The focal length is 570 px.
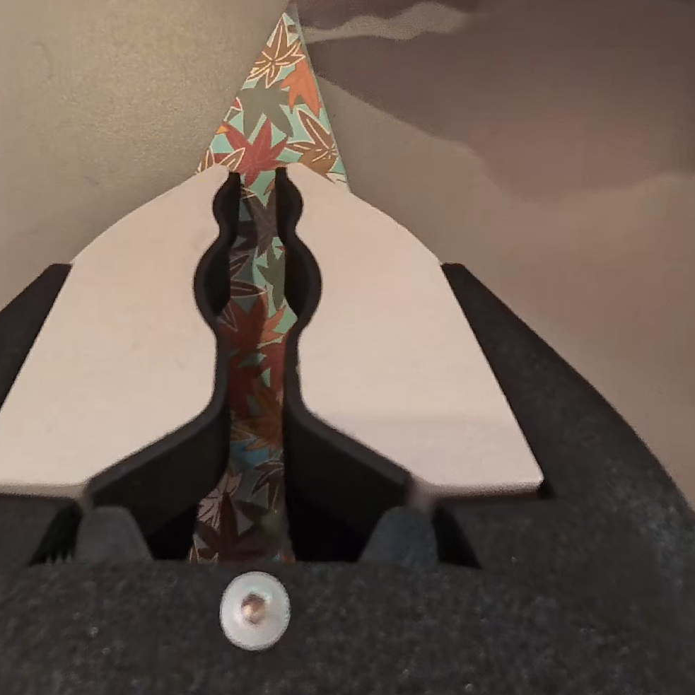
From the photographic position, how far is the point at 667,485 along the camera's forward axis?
7.4 centimetres

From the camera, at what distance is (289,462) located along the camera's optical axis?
0.08 m

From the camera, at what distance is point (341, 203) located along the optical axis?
0.11 m

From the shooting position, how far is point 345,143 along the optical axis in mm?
143

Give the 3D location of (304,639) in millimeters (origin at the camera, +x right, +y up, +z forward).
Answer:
(-4, -23, 54)

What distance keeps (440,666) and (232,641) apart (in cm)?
1.7

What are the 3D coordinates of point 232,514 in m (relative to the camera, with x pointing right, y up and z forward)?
(-0.029, -0.038, 0.148)

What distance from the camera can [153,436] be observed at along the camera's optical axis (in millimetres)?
69

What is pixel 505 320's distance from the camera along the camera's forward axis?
90mm

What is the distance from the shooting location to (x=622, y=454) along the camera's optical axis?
0.08 m

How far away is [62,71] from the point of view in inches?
4.99

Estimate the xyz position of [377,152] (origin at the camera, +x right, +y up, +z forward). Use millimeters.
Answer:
(7, 52, 144)

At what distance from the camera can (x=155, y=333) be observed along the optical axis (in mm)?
80
